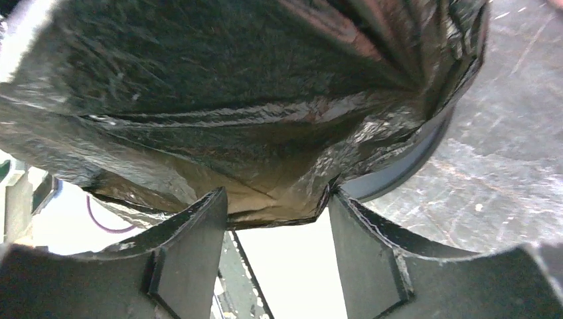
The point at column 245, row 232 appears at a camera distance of 35.2 cm.
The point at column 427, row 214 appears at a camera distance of 24.4 cm.
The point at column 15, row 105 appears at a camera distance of 9.1 cm.
